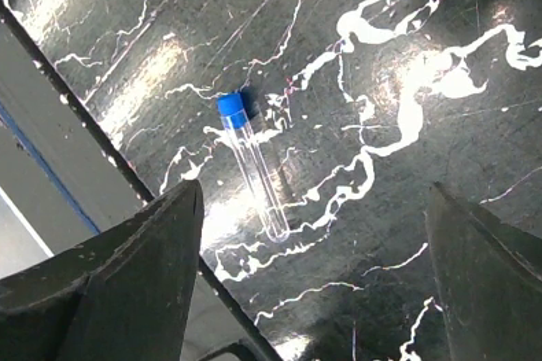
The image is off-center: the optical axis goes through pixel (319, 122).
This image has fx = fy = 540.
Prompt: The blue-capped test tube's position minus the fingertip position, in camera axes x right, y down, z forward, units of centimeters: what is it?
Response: [-4.1, -1.3, 14.0]

